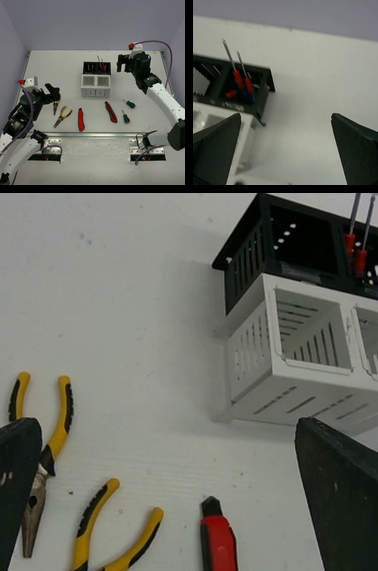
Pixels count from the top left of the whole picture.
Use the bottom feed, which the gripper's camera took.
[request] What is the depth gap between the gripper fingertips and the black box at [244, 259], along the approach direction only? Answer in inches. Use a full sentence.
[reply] The forward offset of the black box at [244, 259] from the gripper's fingertips along the approach axis is 12.7in.
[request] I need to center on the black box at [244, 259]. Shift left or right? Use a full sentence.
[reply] From the hand's current position, the black box at [244, 259] is to the right.
